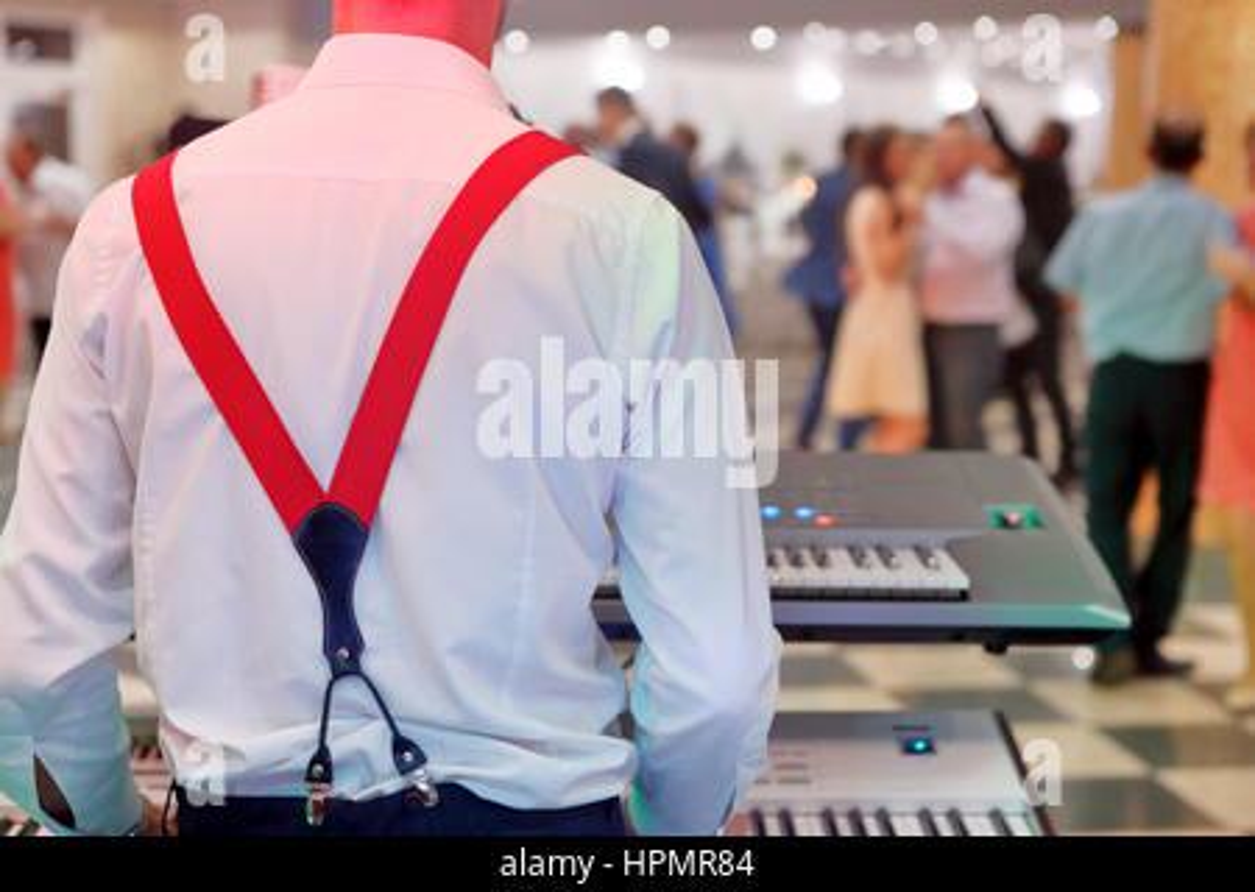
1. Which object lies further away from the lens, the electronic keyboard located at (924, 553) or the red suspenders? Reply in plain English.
That would be the electronic keyboard.
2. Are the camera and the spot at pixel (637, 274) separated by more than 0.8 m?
yes
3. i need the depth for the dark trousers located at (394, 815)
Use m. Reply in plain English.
I'd say 1.99 m.
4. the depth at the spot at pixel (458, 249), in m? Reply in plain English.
About 1.92 m.
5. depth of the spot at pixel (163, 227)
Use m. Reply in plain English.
The spot at pixel (163, 227) sits about 1.95 m away.
